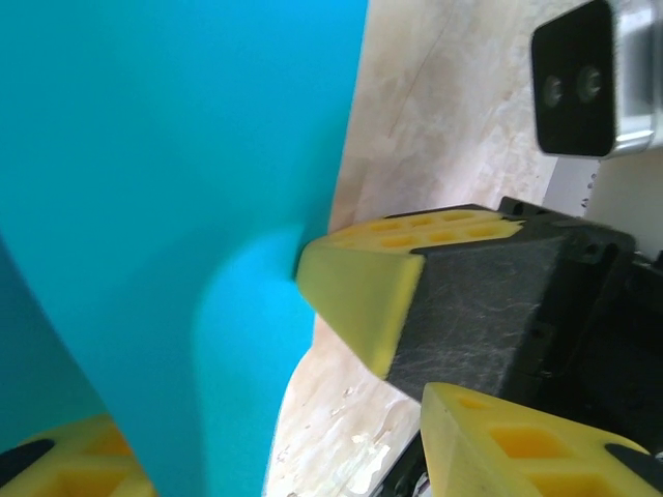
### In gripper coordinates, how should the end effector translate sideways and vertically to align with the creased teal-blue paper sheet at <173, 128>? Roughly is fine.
The gripper should go 0.03 metres to the left and 0.06 metres up.

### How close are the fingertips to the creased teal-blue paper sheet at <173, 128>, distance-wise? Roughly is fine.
That's about 0.07 metres.

